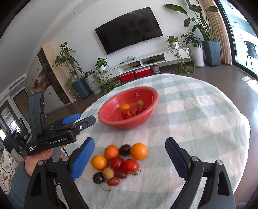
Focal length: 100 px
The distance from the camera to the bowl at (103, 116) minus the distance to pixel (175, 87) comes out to -0.06 m.
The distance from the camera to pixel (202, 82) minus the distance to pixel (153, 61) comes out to -1.52 m.
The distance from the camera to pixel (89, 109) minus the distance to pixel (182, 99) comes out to 0.23 m.
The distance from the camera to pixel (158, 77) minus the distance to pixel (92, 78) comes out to -1.66 m.
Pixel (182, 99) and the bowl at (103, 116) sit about 0.26 m from each other.
